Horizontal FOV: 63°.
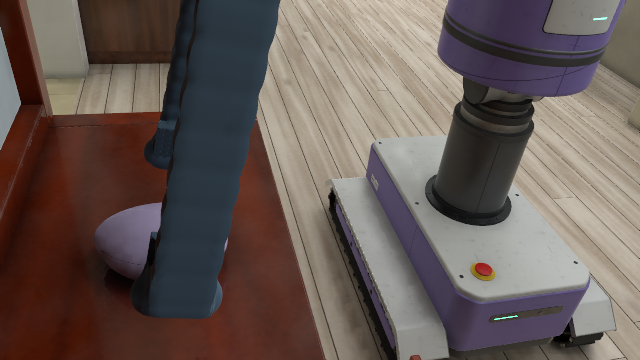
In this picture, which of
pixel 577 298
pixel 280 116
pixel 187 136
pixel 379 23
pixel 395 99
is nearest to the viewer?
pixel 187 136

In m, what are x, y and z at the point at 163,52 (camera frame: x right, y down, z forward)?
(-0.650, -0.529, 2.165)

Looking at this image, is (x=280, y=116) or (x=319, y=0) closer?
(x=280, y=116)

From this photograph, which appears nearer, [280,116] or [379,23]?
[280,116]

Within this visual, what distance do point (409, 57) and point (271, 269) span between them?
2.269 m

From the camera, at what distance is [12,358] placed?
0.981 ft

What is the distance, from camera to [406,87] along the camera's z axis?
2.221 meters

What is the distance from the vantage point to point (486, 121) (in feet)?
3.341

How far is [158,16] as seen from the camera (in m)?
2.066

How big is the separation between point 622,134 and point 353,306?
1.469 metres

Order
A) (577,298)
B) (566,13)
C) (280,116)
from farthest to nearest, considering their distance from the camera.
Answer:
1. (280,116)
2. (577,298)
3. (566,13)

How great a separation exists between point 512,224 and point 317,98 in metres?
1.101

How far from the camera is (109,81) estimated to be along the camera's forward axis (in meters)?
2.018

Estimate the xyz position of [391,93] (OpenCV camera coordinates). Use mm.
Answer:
(296, -358, 2160)

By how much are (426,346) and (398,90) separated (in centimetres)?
136.9

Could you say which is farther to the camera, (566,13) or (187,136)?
(566,13)

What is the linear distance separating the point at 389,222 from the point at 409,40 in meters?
1.657

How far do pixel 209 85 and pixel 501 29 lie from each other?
0.744 metres

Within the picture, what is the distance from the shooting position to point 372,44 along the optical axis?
8.503 feet

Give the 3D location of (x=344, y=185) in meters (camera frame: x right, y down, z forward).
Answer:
(0.065, 0.015, 1.384)

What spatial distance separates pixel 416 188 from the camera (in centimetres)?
121.7

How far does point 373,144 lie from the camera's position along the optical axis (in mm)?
1369

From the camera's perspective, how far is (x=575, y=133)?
79.64 inches
